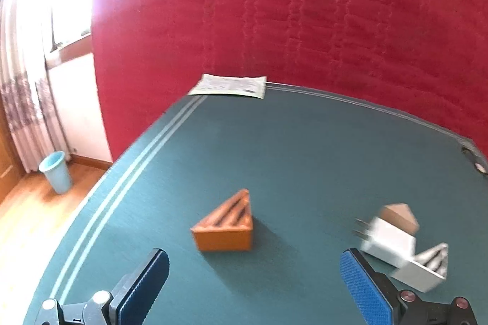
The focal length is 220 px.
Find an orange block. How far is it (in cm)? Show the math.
Position in the image: (228, 228)
Edge pixels: (200, 220), (252, 219)
Size in the image = √((252 − 200)² + (220 − 219)²) = 52 px
True size ≈ 3.7 cm
Distance from the camera = focal length × true size / size in the image = 220 × 3.7 / 52 = 15.7 cm
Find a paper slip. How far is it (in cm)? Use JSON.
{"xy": [210, 84], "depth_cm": 42.0}
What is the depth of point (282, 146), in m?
0.276
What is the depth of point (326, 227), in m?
0.189
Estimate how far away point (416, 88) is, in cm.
39.2
